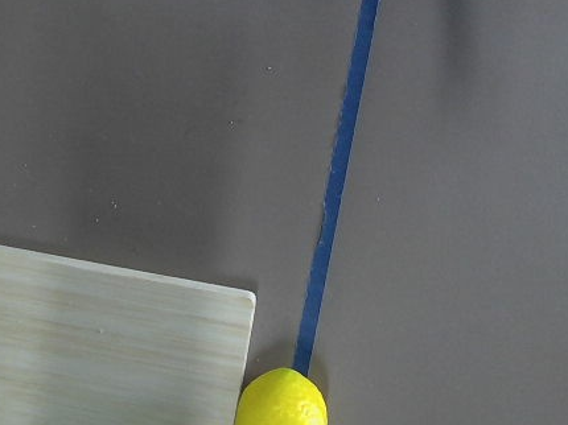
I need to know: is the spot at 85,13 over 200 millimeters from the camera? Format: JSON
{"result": true}
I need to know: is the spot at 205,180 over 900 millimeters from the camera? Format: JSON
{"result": false}
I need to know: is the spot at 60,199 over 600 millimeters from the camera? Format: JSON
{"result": false}
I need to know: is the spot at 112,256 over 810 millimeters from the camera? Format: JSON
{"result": false}
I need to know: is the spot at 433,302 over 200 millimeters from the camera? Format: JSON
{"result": true}
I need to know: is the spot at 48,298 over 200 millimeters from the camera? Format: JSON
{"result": true}
